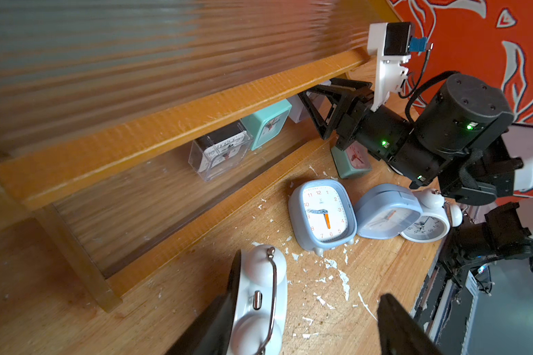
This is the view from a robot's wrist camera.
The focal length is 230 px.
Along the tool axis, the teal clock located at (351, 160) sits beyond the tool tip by 31.1 centimetres.
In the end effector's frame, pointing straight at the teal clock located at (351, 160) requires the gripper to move down.
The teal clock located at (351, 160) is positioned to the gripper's right.
